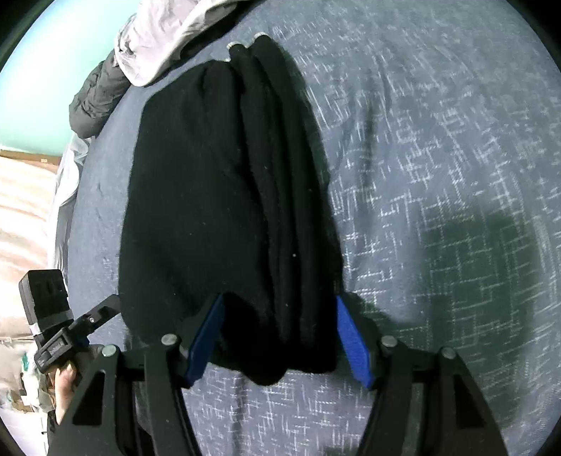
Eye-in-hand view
**Question:** Is the distance from the camera to the point at x=407, y=290 smaller than the distance from the camera to the point at x=106, y=331? (yes/no)
**Answer:** Yes

**Question:** Depth of the point at x=277, y=64 minus depth of the point at x=376, y=261? I need it in millimeters. Just the number.
**Answer:** 39

**Question:** Roughly how much farther back than the point at x=411, y=188 is the point at x=118, y=236? I need it in millimeters. Just the number.
**Answer:** 185

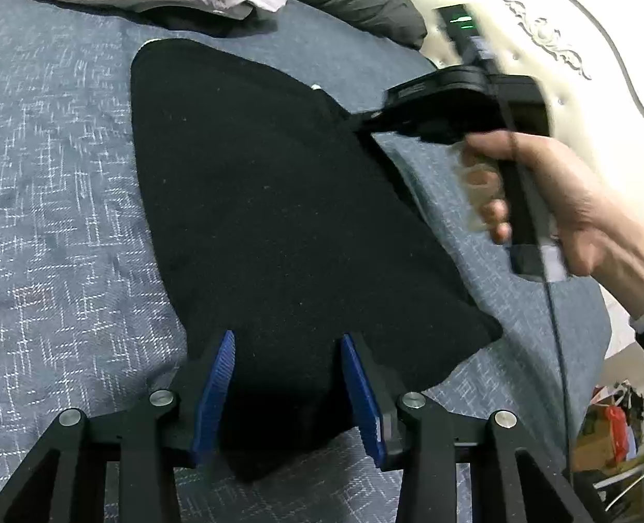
**Question:** Is the distance from the camera to the point at x=419, y=67 smaller than the distance from the camera to the point at x=93, y=345? (yes/no)
**Answer:** No

**Question:** Depth of the point at x=394, y=46 minus depth of the point at x=157, y=280? I need it in millimeters. Just the number.
**Answer:** 676

**Question:** Roughly how much farther back than the point at x=227, y=466 is the point at x=252, y=94? I need it in millimeters. Just the number.
**Answer:** 92

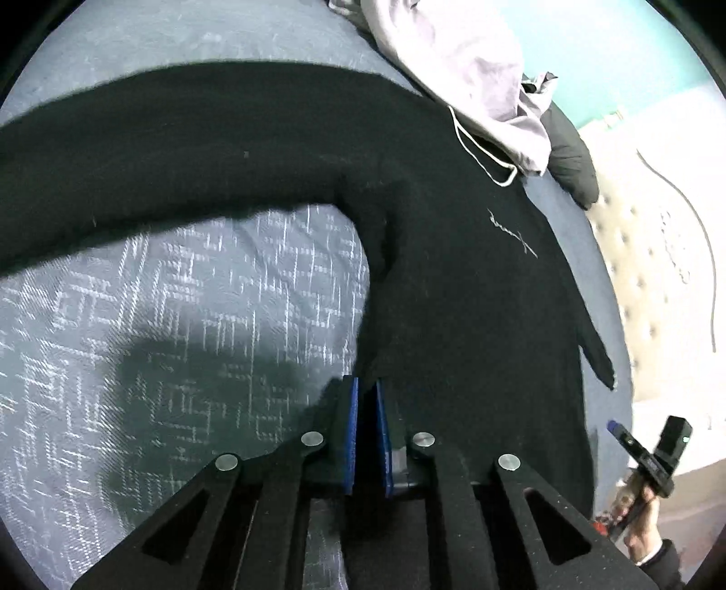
**Question:** Is the distance from the camera to the point at x=334, y=473 smaller than the distance from the camera to the point at x=350, y=123? (yes/no)
**Answer:** Yes

**Question:** Depth of the point at x=504, y=251 minus depth of the point at x=144, y=282? I need it in millimeters. Just the number.
**Answer:** 169

**Question:** Roughly how much farther back than the point at x=185, y=337 is the point at x=367, y=208? I need it in millimeters. Just the number.
**Answer:** 58

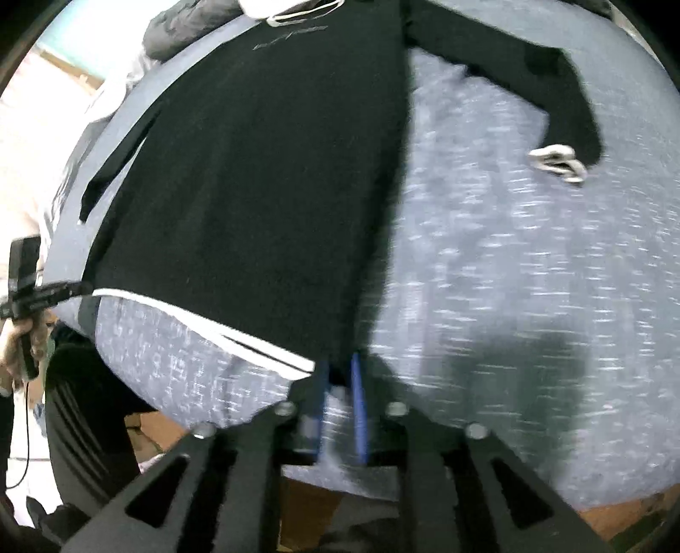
**Question:** Is the distance from the camera to the point at x=493, y=316 smaller than the distance from the camera to the point at x=383, y=131? (yes/no)
**Answer:** Yes

**Question:** Depth of the point at x=236, y=102 minus depth of the point at x=217, y=191? I need it in millimeters. Just the number.
**Answer:** 39

